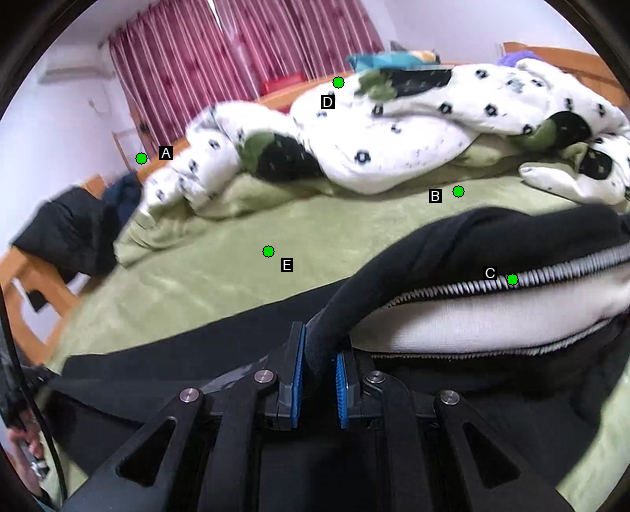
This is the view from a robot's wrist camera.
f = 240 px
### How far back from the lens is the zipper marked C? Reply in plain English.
7 centimetres.

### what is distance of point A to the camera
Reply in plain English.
It's 178 centimetres away.

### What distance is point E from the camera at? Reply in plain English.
38 centimetres or so.

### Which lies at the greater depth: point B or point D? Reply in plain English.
I think point D.

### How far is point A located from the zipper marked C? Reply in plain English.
About 278 centimetres apart.

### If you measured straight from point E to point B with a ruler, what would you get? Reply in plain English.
Approximately 33 centimetres.

